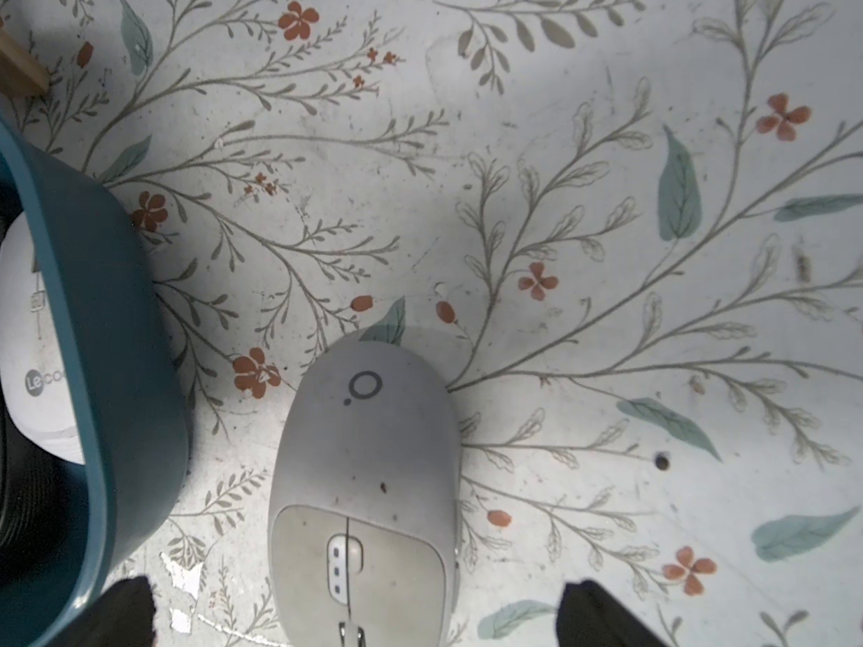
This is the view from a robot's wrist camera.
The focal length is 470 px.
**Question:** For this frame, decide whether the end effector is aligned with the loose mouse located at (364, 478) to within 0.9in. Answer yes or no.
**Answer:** yes

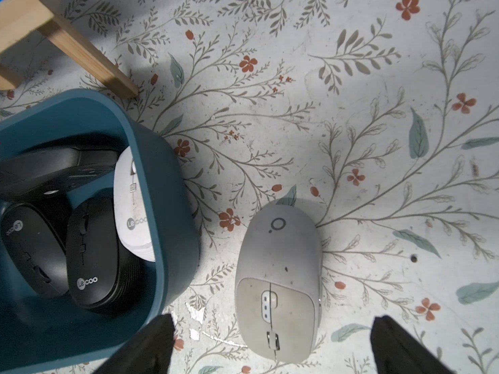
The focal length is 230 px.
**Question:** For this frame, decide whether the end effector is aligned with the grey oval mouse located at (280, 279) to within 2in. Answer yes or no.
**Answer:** yes

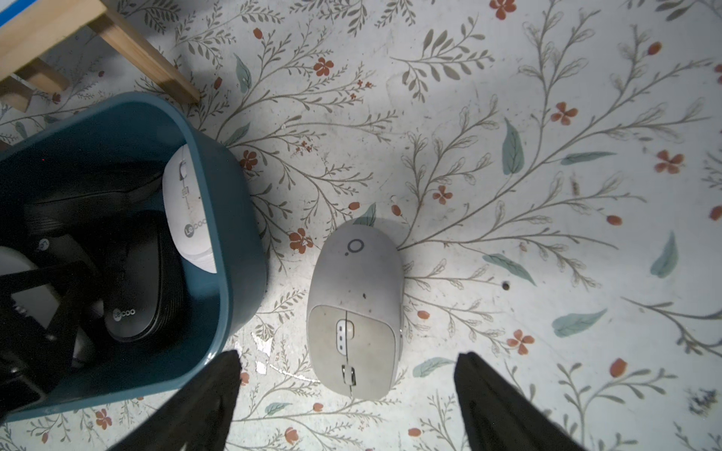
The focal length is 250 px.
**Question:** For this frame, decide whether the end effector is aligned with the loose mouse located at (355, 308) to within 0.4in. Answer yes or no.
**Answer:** no

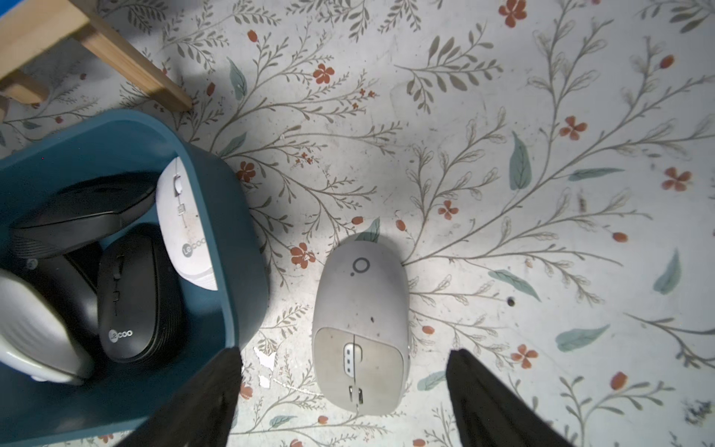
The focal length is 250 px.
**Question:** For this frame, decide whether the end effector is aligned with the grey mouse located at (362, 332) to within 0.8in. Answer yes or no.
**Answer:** no

